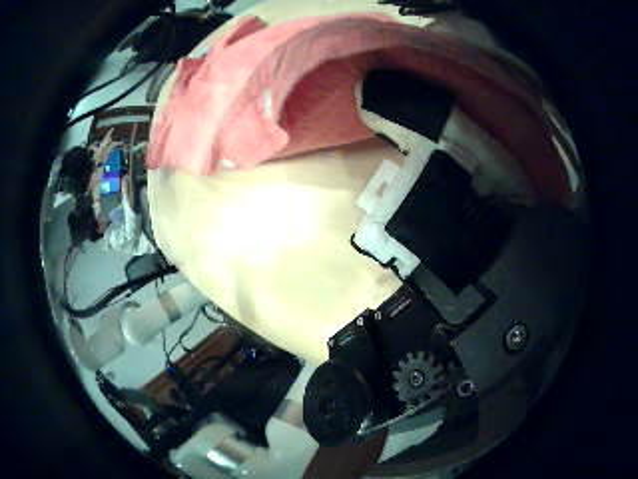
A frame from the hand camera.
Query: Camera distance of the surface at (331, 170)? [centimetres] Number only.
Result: 13.0
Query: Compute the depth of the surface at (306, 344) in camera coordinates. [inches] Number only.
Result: 8.5
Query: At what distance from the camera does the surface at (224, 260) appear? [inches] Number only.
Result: 9.5
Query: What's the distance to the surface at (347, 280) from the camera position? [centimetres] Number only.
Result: 15.3
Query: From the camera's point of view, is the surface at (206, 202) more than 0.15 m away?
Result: Yes
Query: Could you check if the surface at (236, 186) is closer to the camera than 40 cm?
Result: Yes
